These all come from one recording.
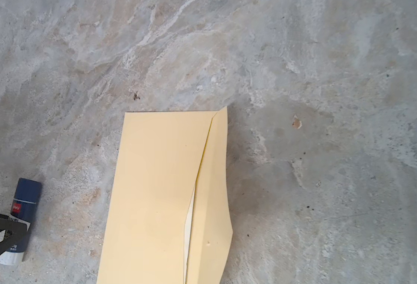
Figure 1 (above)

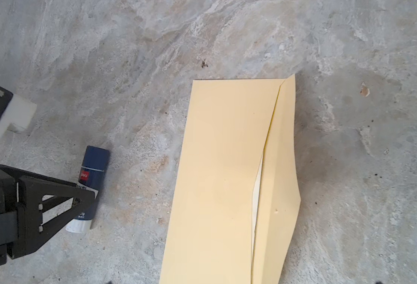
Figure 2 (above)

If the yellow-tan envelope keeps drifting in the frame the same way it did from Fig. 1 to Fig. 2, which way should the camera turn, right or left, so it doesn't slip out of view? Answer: right
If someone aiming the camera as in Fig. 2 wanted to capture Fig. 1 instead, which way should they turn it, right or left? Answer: right
